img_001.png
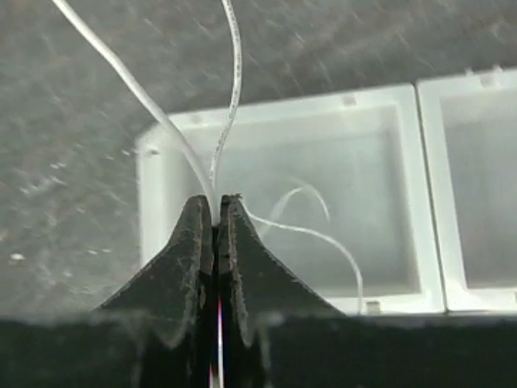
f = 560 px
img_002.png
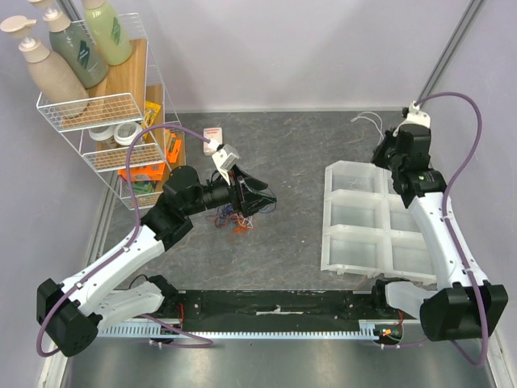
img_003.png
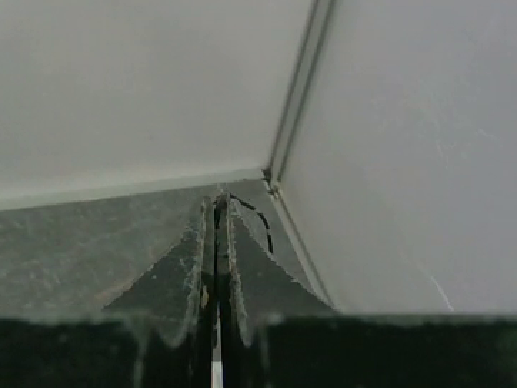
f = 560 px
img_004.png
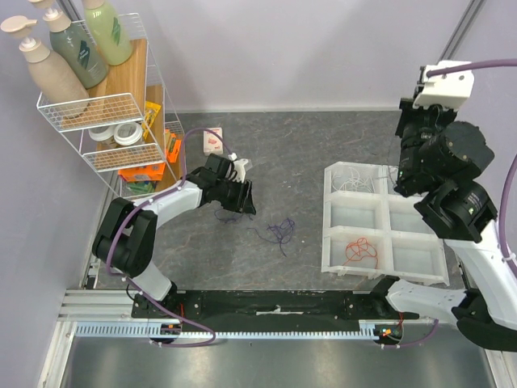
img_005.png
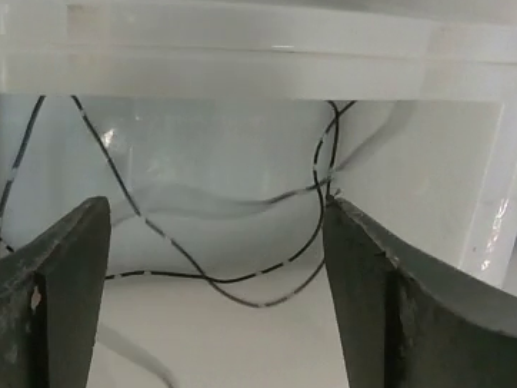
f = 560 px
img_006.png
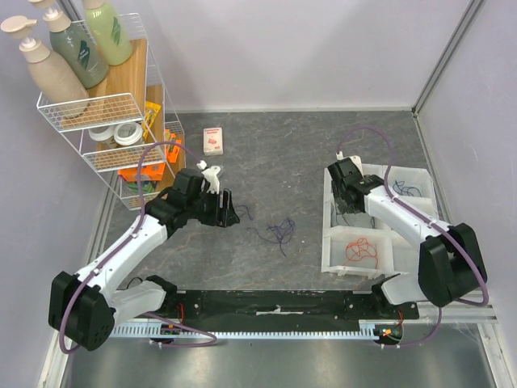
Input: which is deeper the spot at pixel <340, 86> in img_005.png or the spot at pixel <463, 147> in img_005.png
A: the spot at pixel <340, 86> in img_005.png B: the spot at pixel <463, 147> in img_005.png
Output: B
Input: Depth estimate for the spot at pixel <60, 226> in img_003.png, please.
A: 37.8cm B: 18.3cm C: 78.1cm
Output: C
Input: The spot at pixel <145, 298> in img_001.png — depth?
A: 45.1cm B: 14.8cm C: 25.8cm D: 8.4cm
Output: D
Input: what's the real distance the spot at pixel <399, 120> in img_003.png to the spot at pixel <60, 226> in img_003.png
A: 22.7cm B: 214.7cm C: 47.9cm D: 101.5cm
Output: C
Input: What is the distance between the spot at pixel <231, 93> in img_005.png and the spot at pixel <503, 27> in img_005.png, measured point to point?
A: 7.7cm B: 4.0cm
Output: A
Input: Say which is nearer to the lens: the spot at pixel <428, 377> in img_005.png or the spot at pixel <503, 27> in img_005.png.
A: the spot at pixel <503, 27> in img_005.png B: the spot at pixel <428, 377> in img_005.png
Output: B
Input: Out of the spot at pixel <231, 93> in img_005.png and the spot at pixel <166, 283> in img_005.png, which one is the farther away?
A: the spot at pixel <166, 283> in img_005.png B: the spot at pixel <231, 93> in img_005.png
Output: A
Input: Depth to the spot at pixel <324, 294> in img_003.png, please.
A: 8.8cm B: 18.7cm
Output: A
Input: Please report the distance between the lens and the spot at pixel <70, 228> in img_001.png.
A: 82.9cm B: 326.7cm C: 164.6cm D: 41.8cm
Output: D
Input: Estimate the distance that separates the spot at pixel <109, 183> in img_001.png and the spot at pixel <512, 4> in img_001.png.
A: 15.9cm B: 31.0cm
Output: B
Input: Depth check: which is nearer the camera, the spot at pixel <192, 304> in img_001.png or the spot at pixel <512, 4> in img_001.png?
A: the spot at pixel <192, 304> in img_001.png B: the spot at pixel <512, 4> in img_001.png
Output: A
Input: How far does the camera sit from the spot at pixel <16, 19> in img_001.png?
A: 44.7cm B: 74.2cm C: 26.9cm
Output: A
